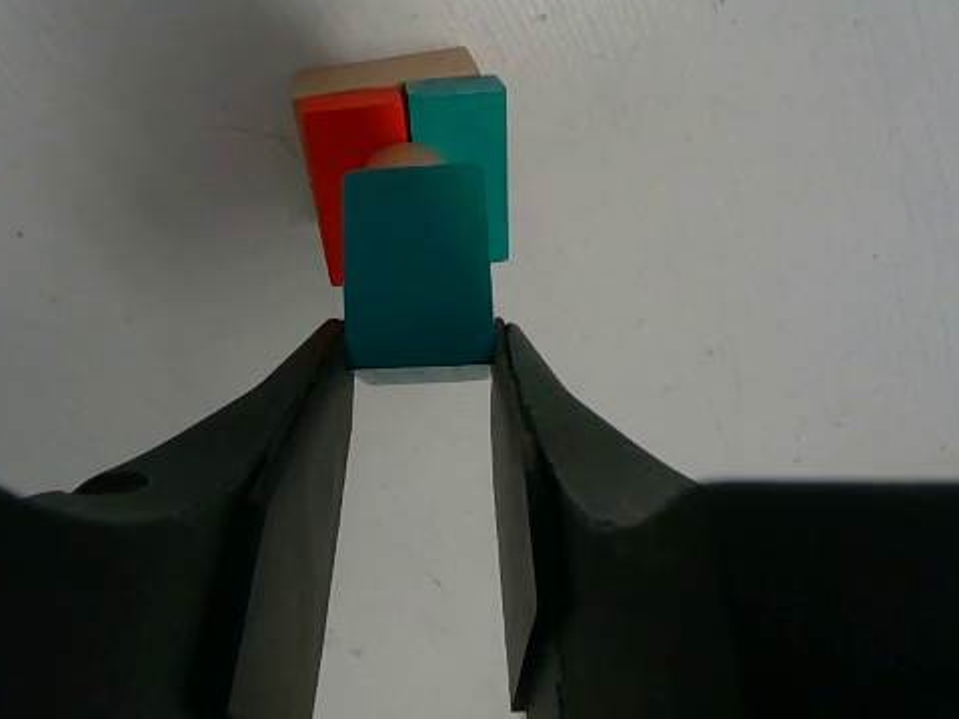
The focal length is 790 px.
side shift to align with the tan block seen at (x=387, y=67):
Left 14 mm.
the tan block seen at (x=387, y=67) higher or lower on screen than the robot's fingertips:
Higher.
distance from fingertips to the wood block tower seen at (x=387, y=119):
68 mm.
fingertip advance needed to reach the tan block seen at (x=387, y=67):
95 mm.
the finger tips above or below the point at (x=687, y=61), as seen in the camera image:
Below.
